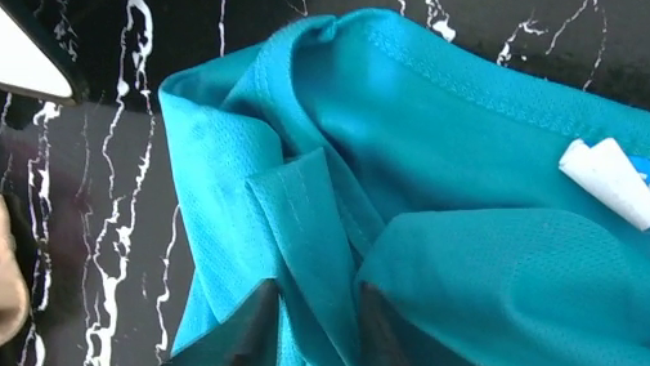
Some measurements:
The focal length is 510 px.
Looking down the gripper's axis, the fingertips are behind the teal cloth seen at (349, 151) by 0.041 metres.
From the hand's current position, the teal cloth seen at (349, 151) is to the right.
